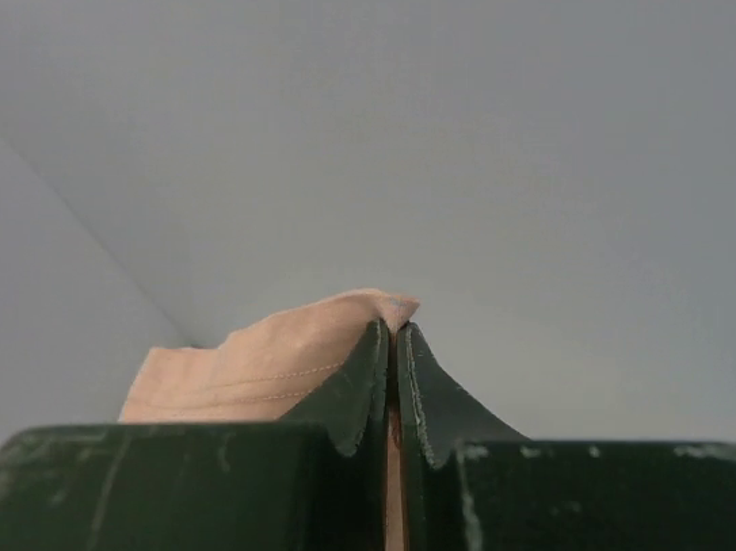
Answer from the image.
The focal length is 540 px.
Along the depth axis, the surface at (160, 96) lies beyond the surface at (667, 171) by 7.2 inches.
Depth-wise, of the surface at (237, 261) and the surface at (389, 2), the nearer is the surface at (389, 2).
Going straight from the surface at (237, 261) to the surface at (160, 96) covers 8.9 inches.
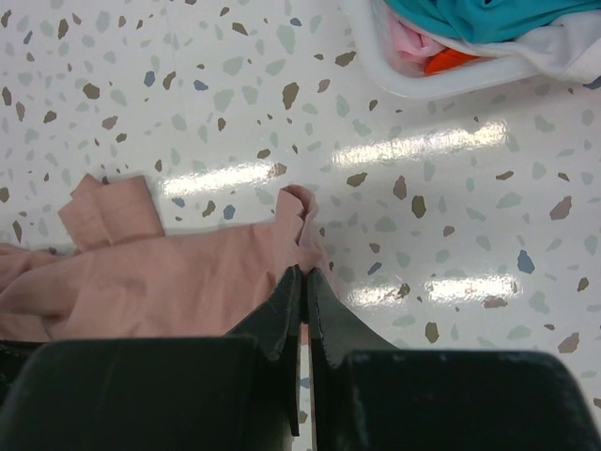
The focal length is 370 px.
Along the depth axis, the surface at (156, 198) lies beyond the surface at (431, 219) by 2.3 inches.
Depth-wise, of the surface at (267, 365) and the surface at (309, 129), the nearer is the surface at (267, 365).
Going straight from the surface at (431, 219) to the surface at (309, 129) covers 5.4 inches.
